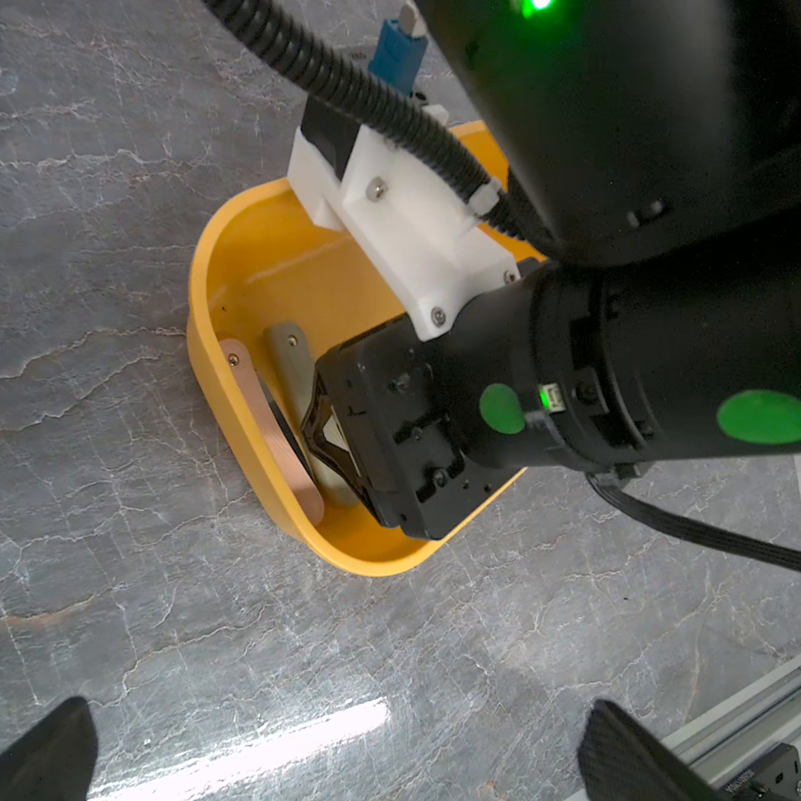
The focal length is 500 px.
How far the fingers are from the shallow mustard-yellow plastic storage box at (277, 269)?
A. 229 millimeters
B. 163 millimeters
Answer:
A. 229 millimeters
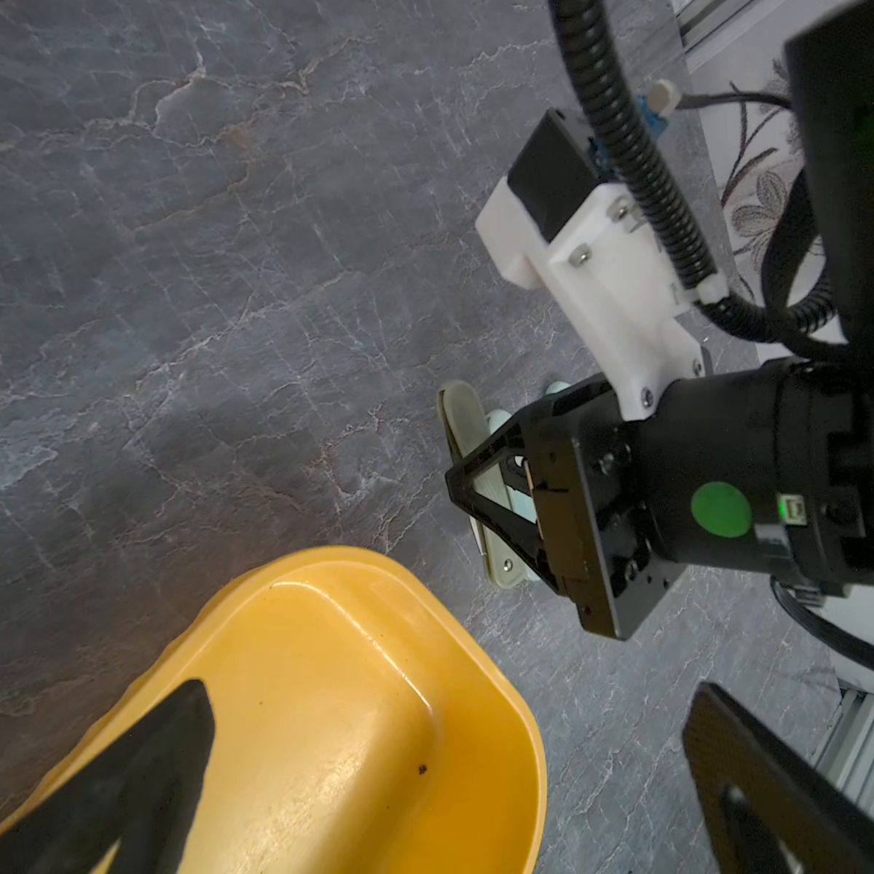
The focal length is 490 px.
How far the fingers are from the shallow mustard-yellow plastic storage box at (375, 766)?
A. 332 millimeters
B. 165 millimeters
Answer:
B. 165 millimeters
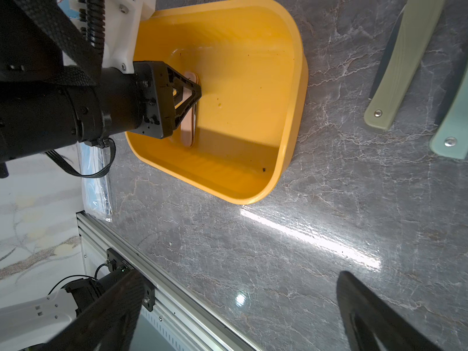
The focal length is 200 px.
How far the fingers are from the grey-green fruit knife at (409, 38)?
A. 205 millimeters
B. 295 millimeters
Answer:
A. 205 millimeters
